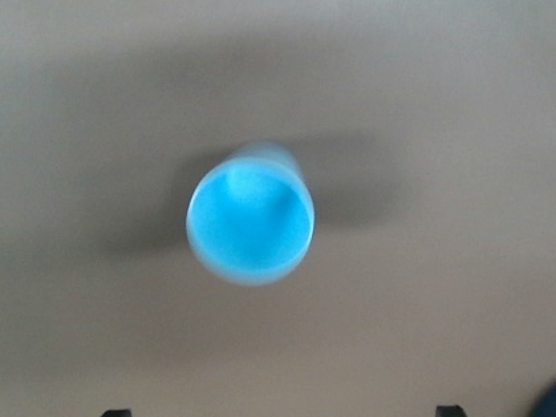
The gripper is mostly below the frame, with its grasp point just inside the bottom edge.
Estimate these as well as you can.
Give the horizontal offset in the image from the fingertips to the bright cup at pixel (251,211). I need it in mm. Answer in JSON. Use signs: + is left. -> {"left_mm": 38}
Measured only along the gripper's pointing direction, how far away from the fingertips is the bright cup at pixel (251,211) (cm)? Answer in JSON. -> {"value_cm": 22.5}
